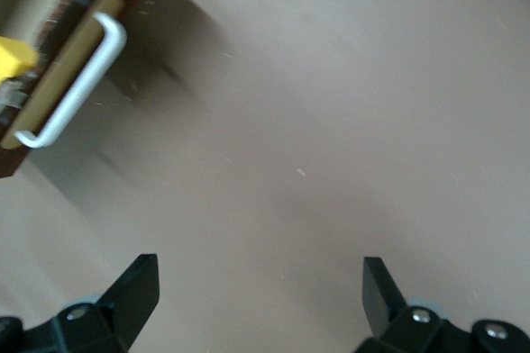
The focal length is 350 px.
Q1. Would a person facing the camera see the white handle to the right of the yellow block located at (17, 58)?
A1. no

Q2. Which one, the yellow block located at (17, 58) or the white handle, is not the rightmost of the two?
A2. the yellow block

